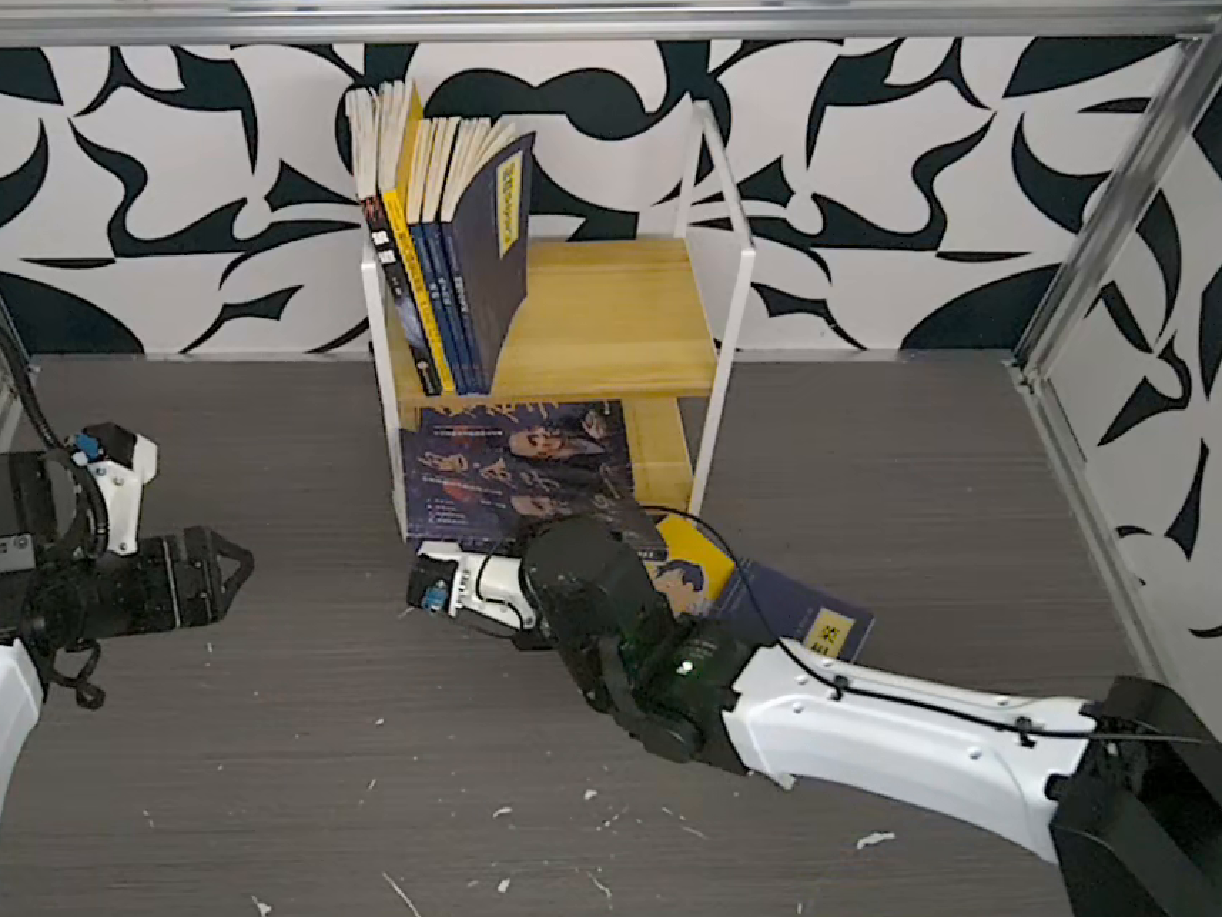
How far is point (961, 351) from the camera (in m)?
1.276
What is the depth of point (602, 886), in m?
0.865
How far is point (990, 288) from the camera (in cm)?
122.6
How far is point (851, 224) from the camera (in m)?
1.159
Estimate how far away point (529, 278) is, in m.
0.988
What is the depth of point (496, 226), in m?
0.891
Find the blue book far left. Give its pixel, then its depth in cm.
(449, 178), 82.0 cm
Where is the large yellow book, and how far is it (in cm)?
(398, 198), 78.5 cm
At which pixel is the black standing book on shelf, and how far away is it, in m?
(371, 160), 0.792 m
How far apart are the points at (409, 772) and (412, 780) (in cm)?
0.8
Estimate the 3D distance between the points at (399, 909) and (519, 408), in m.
0.492
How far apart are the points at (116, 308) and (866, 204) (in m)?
0.835
